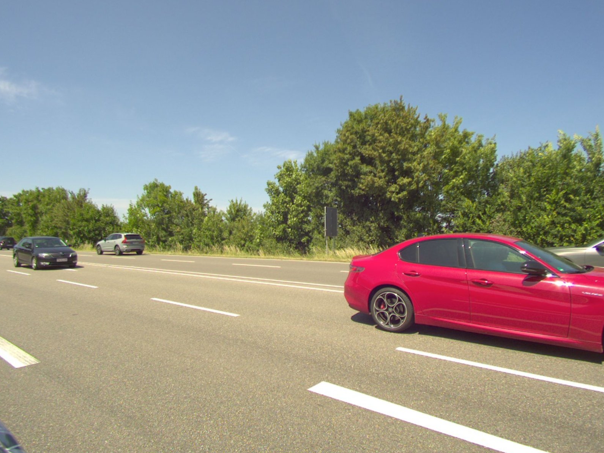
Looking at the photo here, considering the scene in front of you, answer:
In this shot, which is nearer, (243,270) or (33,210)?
(243,270)

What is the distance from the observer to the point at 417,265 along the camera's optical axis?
18.3 ft

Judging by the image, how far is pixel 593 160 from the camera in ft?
57.6

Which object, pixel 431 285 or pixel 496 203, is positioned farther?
pixel 496 203

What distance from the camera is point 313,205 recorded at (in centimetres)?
2568

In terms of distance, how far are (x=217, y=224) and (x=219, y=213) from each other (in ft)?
20.6

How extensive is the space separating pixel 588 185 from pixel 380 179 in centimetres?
982

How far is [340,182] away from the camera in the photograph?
76.5 ft

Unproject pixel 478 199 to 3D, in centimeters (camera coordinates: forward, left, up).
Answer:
(2180, -985, 147)

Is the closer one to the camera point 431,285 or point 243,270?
point 431,285

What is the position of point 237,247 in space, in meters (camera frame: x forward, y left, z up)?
(29.90, 5.13, -1.64)

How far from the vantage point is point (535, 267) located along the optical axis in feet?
16.5

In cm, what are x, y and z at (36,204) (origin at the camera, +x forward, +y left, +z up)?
(5399, 3924, 317)

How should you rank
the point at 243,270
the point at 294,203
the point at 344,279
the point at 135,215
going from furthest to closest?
the point at 135,215, the point at 294,203, the point at 243,270, the point at 344,279

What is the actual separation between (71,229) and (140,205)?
14.4 m

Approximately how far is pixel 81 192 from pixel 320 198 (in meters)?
38.8

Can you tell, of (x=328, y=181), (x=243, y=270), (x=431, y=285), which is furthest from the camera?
(x=328, y=181)

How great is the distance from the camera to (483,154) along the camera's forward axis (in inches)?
748

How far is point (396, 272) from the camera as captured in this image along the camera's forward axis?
223 inches

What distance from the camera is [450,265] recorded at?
6.18 meters

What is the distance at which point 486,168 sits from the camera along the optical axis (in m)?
19.0

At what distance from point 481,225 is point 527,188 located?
255cm

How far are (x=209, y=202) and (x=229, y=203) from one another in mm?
2763
